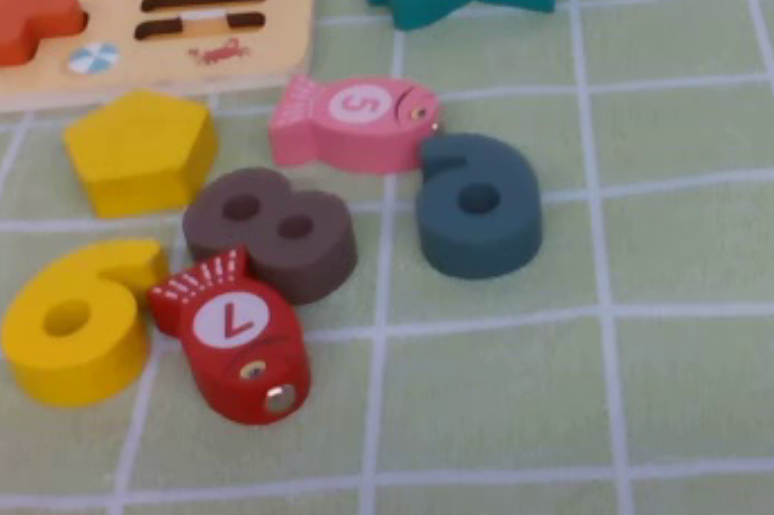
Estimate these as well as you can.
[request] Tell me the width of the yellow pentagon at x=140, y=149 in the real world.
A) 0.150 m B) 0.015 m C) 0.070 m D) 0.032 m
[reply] D)
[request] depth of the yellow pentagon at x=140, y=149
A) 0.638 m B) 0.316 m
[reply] B)
